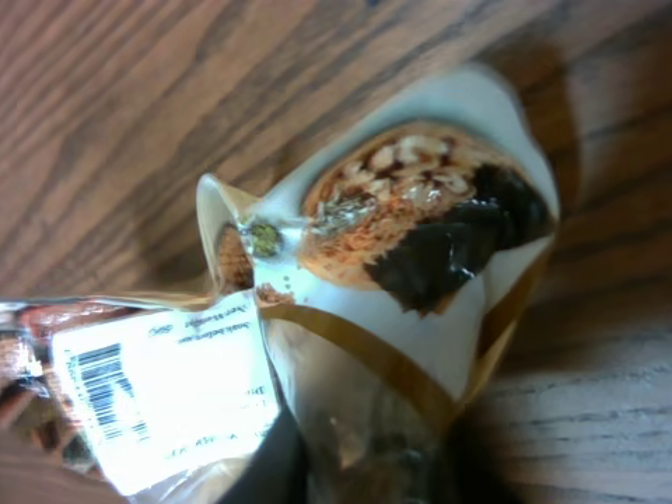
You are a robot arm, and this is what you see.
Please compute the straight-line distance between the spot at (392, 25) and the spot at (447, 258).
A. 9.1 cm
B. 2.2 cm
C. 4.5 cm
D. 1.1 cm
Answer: C
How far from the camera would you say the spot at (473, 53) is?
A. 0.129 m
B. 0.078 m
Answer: B
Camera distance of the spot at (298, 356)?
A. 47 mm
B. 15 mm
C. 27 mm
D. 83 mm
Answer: D
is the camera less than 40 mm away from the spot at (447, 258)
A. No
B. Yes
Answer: A
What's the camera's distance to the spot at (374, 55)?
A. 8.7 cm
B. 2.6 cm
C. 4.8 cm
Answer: A
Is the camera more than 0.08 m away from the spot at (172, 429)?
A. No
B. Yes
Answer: B
